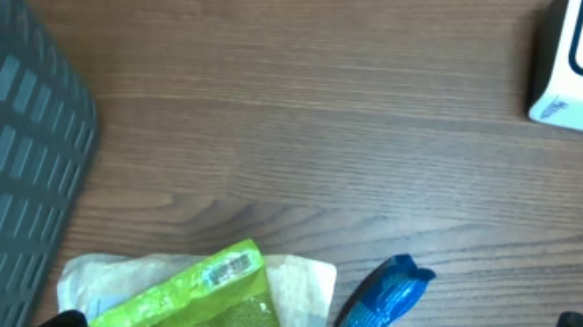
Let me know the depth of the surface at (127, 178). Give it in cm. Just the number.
46.7
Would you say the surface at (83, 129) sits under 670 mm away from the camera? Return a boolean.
true
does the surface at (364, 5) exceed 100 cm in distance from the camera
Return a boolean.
false
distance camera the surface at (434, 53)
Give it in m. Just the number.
0.483
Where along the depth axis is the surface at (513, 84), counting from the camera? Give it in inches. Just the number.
18.6
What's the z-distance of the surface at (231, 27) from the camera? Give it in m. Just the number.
0.497
